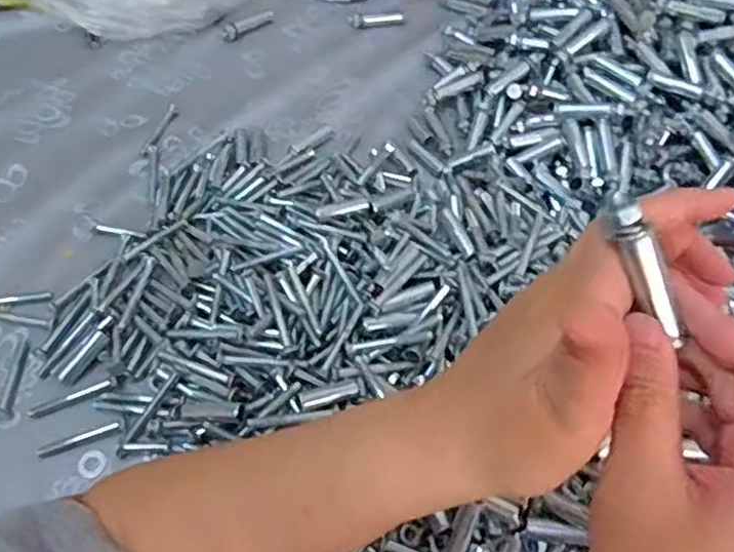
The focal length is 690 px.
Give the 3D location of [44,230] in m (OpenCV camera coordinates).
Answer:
(-0.245, -0.035, 0.506)

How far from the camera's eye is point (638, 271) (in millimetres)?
235

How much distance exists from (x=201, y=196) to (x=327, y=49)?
211 millimetres

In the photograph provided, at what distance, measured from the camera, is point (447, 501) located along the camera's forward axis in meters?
0.261

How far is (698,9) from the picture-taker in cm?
54.2

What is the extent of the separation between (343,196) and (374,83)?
158mm

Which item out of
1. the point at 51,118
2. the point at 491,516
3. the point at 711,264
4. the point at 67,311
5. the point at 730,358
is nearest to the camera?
the point at 730,358

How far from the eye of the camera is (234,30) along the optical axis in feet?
2.070

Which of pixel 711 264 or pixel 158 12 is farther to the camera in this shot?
pixel 158 12

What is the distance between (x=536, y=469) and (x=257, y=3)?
1.820 ft

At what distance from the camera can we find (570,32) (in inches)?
21.89

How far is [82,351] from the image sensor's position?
447 millimetres

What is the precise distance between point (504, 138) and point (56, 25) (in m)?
0.439

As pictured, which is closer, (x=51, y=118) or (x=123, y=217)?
(x=123, y=217)

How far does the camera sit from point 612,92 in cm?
54.3

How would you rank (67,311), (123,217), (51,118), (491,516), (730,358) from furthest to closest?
(51,118)
(123,217)
(67,311)
(491,516)
(730,358)

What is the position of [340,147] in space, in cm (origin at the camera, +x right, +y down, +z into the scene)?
(-2.2, -10.8, 56.5)

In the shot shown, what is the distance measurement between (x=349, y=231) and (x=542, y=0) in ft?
0.979

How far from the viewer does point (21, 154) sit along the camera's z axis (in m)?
0.551

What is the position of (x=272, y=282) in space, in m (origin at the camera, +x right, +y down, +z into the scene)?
(-0.063, 0.004, 0.455)

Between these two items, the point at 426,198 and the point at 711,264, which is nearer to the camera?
the point at 711,264

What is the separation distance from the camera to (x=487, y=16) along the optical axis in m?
0.636

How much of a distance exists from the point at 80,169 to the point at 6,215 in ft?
0.220
